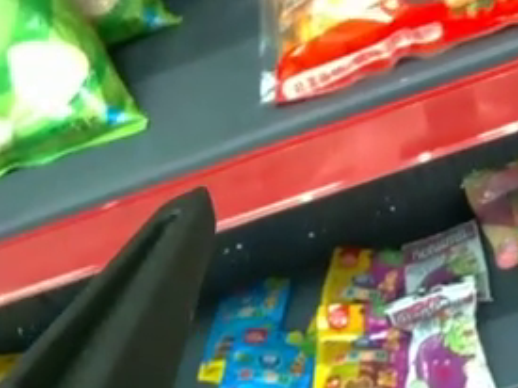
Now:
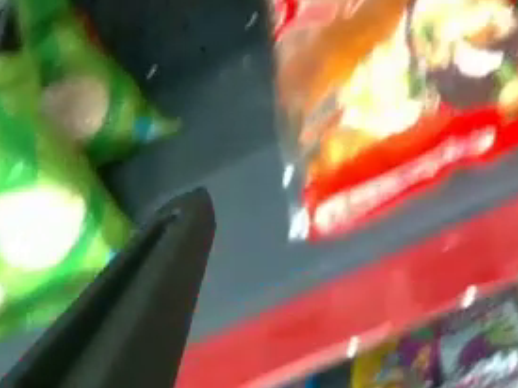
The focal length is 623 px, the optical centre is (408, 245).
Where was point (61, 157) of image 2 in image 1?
[73, 20]
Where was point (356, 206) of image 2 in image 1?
[319, 79]
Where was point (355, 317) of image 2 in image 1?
[312, 171]
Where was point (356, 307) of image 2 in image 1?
[313, 162]
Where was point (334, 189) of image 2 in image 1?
[301, 64]
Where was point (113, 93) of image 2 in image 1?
out of view
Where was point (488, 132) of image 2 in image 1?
[435, 26]
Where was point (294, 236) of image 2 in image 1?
[264, 100]
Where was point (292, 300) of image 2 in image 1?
[255, 149]
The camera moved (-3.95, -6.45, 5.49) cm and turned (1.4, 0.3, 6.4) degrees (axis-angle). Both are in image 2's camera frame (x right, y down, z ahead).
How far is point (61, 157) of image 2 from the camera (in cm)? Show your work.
In image 1: (73, 20)
Lens distortion: small
Without the rotation = (73, 20) rotated by (-1.4, -0.3, -6.4) degrees = (49, 75)
Shift in y = 75 - 157 = -82 px
Pixels from centre = 75 - 245 = -170 px
Depth = (focal length * move down - pixels from centre * move ahead) / shift = (623 * (-6.45) - (-170) * 5.49) / (-82) = (-4018.35 - (-933.3)) / (-82) = -3085.05 / (-82) = 37.6 cm
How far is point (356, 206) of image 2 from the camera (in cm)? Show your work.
In image 1: (319, 79)
Lens distortion: small
Without the rotation = (319, 79) rotated by (-1.4, -0.3, -6.4) degrees = (299, 106)
Shift in y = 106 - 206 = -100 px
Pixels from centre = 106 - 245 = -139 px
Depth = (focal length * move down - pixels from centre * move ahead) / shift = (623 * (-6.45) - (-139) * 5.49) / (-100) = (-4018.35 - (-763.11)) / (-100) = -3255.24 / (-100) = 32.6 cm
